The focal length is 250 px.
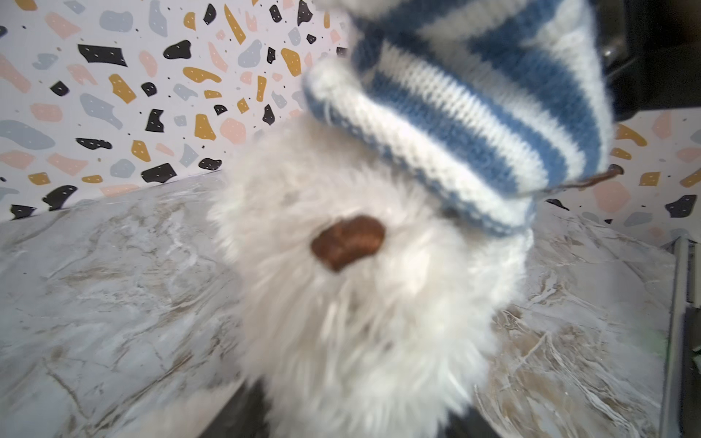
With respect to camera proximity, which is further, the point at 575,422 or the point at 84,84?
the point at 84,84

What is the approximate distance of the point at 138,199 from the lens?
44.3 centimetres

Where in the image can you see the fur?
(360, 342)

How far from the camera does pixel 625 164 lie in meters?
0.489

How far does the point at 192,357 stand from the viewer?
0.819 feet

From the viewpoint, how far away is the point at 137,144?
0.469 m

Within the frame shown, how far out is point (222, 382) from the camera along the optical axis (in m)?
0.235

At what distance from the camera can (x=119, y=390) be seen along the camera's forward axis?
225 mm

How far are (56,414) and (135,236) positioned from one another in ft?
0.743

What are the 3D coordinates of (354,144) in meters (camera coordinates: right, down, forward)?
(0.002, -0.022, 0.067)

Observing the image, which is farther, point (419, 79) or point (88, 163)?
point (88, 163)

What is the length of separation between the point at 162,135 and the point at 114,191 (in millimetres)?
135

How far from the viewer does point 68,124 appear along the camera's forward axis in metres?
0.401

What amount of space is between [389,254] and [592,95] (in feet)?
0.208

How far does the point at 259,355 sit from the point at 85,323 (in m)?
0.338

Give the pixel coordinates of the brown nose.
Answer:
[347, 243]

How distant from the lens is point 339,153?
0.223 feet

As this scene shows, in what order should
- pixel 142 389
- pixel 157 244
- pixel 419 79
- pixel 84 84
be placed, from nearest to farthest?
pixel 419 79 < pixel 142 389 < pixel 157 244 < pixel 84 84

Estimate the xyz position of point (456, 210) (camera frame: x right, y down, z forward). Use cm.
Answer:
(3.0, -0.5, 6.6)
